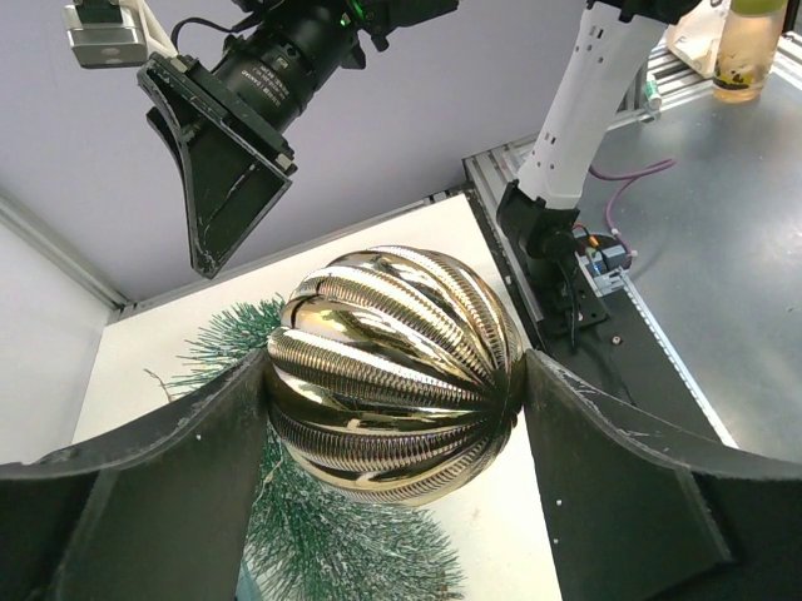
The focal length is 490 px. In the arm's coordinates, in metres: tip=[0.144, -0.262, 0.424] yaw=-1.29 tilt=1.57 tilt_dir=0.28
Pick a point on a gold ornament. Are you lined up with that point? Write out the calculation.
Gold ornament: at (396, 353)
Going straight down, the gripper lands at: (399, 362)
Offset right in the picture ≈ 0.008 m
Offset up in the picture ≈ -0.014 m
Picture right, in the arm's axes = (cos(yaw), sin(yaw)) = (cos(-1.29), sin(-1.29)) = (0.277, -0.961)
Picture up, in the arm's axes = (-sin(yaw), cos(yaw)) = (0.961, 0.277)
Move = offset right × picture right + offset up × picture up = 0.008 × (0.277, -0.961) + (-0.014) × (0.961, 0.277) = (-0.011, -0.012) m
Target = tip + move = (0.144, -0.262) + (-0.011, -0.012) = (0.133, -0.274) m
Length of the move = √((-0.011)² + (-0.012)²) = 0.016 m
Lined up (within 0.02 m)? 0.016 < 0.02, so yes
